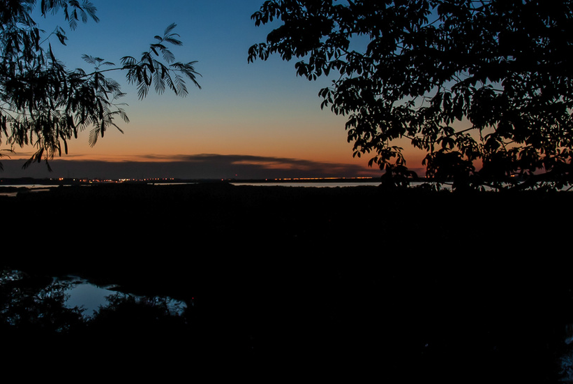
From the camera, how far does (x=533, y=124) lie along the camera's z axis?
25.5 feet

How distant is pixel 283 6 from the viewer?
7717 mm

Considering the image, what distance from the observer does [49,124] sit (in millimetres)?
6781

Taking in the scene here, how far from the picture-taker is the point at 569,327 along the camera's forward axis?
7.41 meters

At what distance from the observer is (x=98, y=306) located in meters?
11.8

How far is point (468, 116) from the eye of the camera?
744 centimetres

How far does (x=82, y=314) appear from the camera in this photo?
30.6 feet
